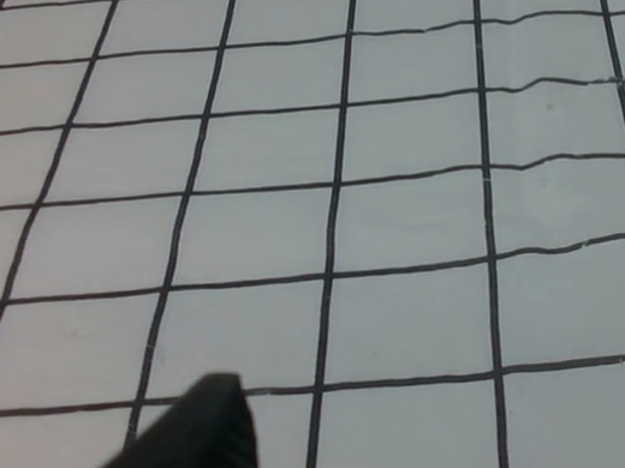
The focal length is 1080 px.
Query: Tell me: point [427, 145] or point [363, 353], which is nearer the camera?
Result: point [363, 353]
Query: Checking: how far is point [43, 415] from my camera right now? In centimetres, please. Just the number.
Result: 29.9
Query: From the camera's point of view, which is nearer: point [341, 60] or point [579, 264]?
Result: point [579, 264]
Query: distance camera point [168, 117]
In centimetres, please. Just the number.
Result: 38.2
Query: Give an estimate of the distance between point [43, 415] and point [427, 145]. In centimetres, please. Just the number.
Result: 13.9
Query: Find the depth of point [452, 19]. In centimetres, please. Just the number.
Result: 39.5
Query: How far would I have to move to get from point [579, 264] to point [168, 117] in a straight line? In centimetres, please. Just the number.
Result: 15.7
